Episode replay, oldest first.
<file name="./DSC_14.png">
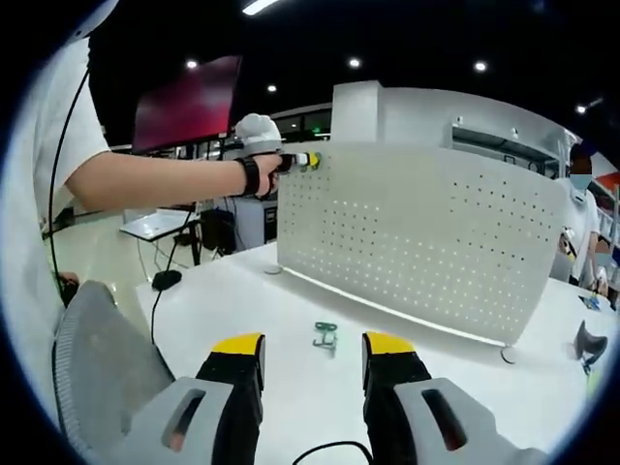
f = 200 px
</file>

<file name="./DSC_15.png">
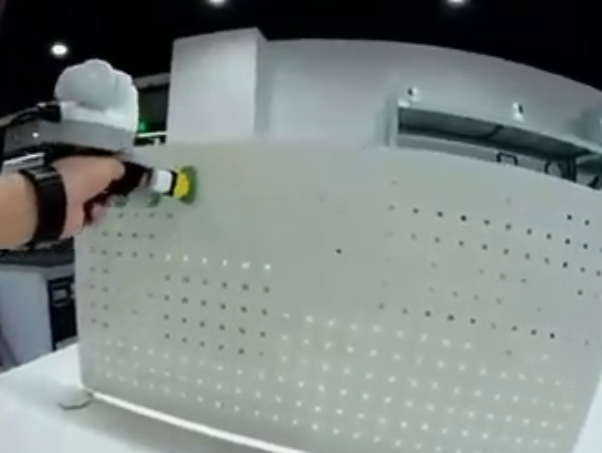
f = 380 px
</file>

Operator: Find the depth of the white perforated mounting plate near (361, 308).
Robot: 15.8 inches
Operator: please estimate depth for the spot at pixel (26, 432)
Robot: 13.7 inches
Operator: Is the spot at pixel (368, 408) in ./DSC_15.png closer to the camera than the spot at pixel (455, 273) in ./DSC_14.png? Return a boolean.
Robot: false
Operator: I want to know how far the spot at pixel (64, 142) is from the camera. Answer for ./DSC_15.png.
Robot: 10.3 inches
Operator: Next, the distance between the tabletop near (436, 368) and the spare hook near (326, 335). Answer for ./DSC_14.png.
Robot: 8.8 inches
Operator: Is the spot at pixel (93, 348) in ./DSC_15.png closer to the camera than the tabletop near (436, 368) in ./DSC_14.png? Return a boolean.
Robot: false
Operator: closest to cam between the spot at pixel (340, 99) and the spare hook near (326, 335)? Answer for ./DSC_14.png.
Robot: the spare hook near (326, 335)
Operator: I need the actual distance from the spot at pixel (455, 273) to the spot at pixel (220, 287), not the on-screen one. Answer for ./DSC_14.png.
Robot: 21.7 inches
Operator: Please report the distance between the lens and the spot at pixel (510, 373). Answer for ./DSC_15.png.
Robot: 14.2 inches
